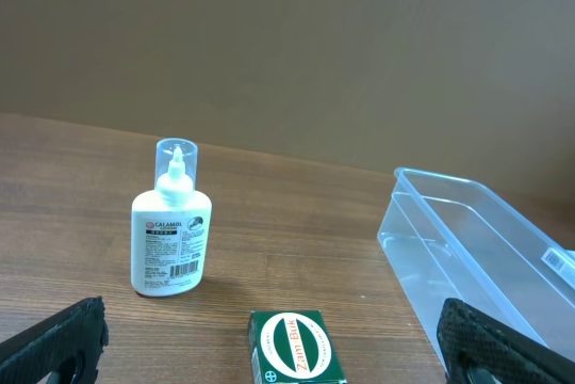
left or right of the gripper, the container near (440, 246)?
Right
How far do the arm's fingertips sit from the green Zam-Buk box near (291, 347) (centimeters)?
About 18.7 centimeters
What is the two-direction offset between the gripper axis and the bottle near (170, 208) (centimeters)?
7.8 centimeters left and 5.4 centimeters down
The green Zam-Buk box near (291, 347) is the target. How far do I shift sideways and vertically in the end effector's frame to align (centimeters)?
1.4 centimeters right and 14.8 centimeters down
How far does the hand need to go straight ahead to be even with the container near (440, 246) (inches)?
About 8.2 inches
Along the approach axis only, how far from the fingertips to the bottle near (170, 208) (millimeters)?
About 159 millimeters
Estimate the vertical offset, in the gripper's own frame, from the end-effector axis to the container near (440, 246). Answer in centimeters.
12.3 centimeters down
